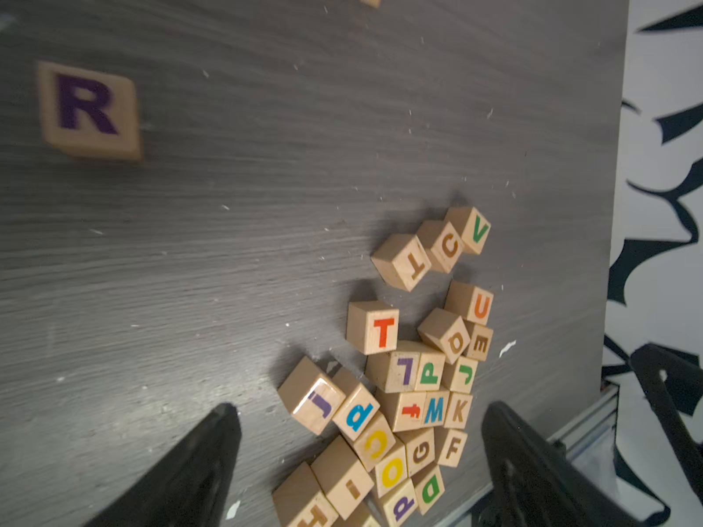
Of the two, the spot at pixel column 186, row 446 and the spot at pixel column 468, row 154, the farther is the spot at pixel column 468, row 154.
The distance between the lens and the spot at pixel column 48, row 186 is 13.9 centimetres.
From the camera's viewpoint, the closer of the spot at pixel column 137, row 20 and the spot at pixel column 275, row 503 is the spot at pixel column 137, row 20.
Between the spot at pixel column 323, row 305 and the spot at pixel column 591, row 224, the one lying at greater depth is the spot at pixel column 591, row 224.
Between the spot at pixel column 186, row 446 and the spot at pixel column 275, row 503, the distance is 17.6 centimetres.
